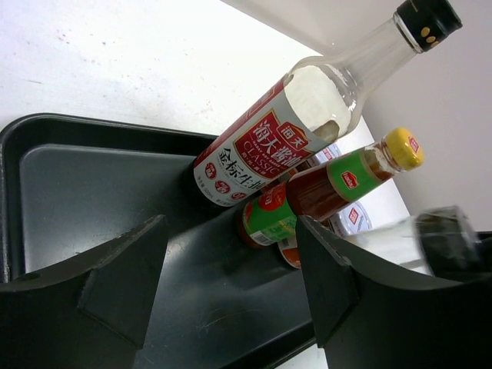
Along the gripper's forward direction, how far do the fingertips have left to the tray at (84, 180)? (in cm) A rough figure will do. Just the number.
8
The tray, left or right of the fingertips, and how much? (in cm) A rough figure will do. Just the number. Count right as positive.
-13
